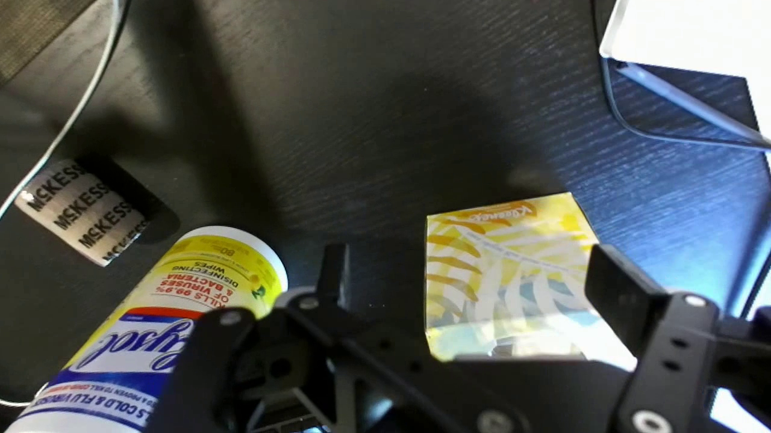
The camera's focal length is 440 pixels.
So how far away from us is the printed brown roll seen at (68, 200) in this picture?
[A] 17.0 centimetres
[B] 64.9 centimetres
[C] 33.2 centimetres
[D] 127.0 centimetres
C
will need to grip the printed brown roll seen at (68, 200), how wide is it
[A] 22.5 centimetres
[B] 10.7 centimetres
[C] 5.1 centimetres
C
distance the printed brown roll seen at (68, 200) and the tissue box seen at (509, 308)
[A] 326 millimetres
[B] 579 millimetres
A
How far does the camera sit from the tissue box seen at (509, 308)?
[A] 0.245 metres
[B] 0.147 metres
A
